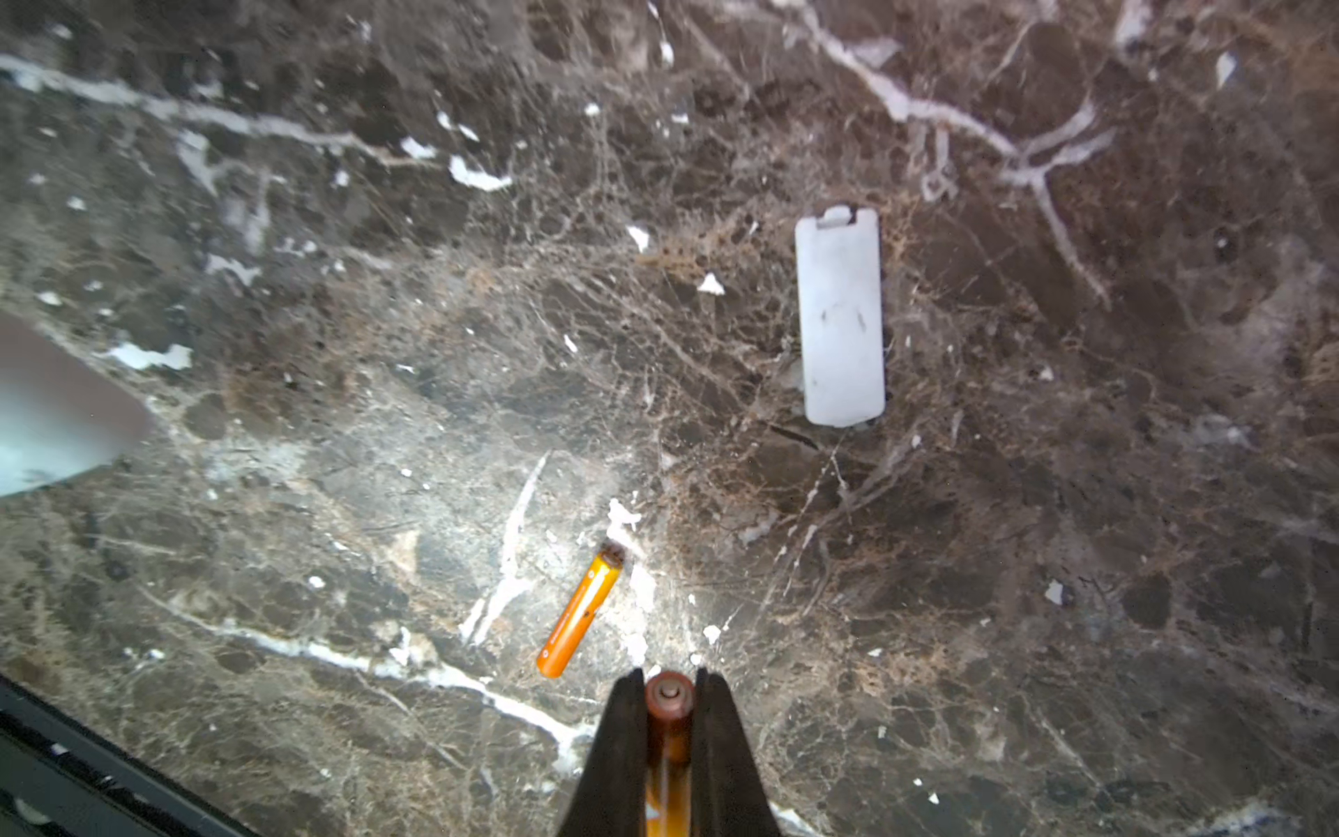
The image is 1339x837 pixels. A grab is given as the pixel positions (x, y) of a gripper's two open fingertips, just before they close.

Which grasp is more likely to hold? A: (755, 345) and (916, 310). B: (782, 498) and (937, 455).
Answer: A

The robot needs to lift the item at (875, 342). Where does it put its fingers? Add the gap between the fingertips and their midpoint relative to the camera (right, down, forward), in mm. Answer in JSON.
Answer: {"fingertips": [[763, 333], [911, 315]], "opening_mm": 47, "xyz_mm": [56, -33, 152]}

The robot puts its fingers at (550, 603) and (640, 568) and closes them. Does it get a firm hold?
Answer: No

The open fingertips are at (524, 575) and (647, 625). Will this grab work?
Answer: Yes

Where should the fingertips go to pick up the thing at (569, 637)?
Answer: [[541, 585], [619, 638]]

